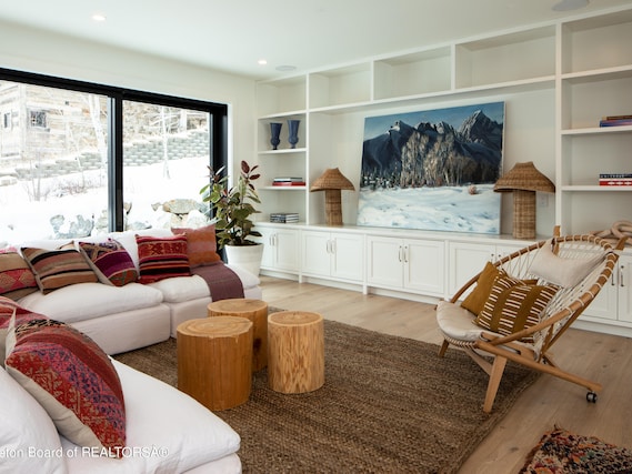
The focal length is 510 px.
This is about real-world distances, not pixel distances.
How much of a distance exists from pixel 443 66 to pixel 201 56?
2.51 meters

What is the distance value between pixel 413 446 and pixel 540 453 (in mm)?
529

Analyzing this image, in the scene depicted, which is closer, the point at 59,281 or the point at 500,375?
the point at 500,375

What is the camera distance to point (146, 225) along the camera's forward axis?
5521 millimetres

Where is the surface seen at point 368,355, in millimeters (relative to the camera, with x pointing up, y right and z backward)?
(-794, 348, -3394)

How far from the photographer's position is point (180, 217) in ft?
19.4

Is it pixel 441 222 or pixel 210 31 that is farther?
pixel 441 222

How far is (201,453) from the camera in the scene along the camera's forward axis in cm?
142

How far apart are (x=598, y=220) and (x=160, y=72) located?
177 inches

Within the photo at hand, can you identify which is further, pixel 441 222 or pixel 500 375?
pixel 441 222

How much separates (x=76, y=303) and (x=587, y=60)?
4.50 meters

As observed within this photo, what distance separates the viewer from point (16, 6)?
12.4ft

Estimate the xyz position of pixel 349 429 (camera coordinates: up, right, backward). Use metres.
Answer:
(-0.89, 0.15, -2.36)

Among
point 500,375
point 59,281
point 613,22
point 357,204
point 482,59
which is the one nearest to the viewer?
point 500,375

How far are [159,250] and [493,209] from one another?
10.2 ft

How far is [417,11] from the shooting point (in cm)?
399

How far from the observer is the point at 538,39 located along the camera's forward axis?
469 centimetres

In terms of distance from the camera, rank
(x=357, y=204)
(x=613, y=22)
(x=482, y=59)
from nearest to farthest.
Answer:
1. (x=613, y=22)
2. (x=482, y=59)
3. (x=357, y=204)

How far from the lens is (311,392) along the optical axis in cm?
277

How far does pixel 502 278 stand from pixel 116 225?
387 centimetres

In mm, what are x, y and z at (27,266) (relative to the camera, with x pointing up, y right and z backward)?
(-202, -1945, -3356)

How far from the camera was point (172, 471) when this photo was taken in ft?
4.50

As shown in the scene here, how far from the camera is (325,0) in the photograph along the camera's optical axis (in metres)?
3.73
